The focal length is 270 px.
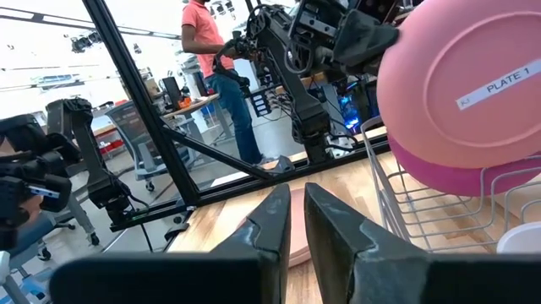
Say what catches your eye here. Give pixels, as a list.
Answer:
- person [221,78]

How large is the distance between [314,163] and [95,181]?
0.604 m

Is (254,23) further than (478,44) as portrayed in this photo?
Yes

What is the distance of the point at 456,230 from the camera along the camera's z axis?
33.8 cm

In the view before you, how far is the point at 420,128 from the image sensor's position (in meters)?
0.289

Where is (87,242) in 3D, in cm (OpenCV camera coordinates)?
(-188.4, 96.7, 281.0)

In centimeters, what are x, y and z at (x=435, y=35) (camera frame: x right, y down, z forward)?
(15.0, -10.3, 24.4)

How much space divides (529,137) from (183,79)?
13.685ft

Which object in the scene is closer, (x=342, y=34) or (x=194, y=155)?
(x=342, y=34)

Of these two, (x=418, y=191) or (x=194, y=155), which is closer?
(x=418, y=191)

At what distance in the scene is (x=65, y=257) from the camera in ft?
8.745

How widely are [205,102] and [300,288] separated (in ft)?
11.403

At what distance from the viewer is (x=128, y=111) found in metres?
2.529

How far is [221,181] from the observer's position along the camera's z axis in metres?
0.817

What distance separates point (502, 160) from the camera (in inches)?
11.46

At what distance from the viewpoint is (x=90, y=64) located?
4076 millimetres

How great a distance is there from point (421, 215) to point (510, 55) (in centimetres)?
24.3

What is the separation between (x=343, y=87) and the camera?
248.0 cm
